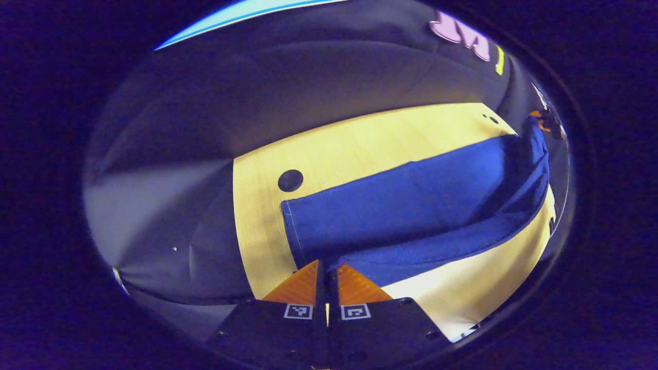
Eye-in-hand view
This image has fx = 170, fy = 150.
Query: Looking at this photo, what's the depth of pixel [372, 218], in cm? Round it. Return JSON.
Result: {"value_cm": 27}
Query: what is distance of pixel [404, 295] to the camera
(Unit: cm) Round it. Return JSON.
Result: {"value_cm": 19}
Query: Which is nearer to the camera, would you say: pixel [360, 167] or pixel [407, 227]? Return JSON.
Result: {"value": "pixel [407, 227]"}
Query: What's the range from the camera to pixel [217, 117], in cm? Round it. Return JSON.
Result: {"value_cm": 24}
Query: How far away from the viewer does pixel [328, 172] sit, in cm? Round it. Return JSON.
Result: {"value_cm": 33}
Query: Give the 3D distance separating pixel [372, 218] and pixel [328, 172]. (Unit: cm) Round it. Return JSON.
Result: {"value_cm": 13}
